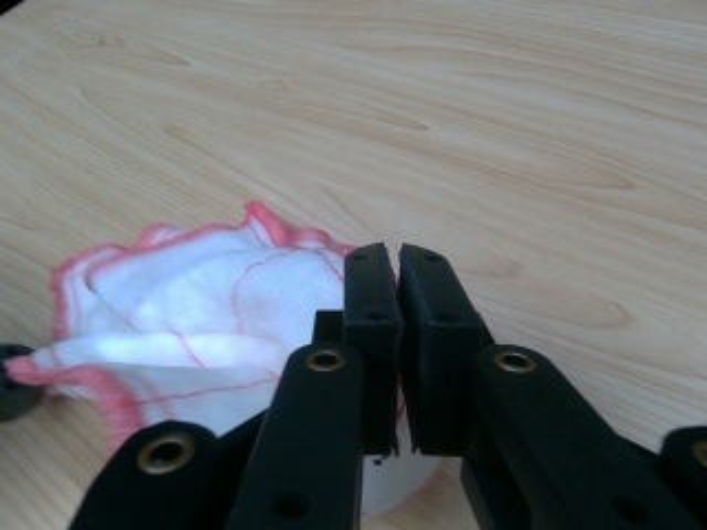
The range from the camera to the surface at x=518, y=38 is 27.9 cm.
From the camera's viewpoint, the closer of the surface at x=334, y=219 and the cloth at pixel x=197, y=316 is the cloth at pixel x=197, y=316.
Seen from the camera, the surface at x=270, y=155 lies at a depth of 25.5 cm.
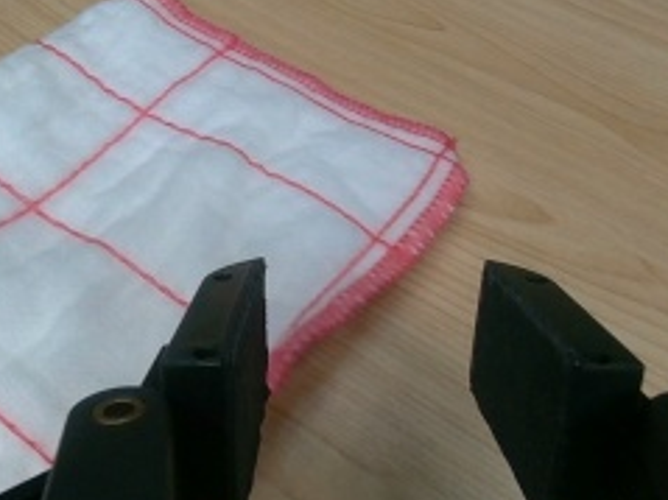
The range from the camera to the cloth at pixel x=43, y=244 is 15.2 cm.
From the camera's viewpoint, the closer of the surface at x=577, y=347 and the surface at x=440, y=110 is the surface at x=577, y=347.
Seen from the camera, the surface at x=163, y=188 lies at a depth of 16.8 cm.
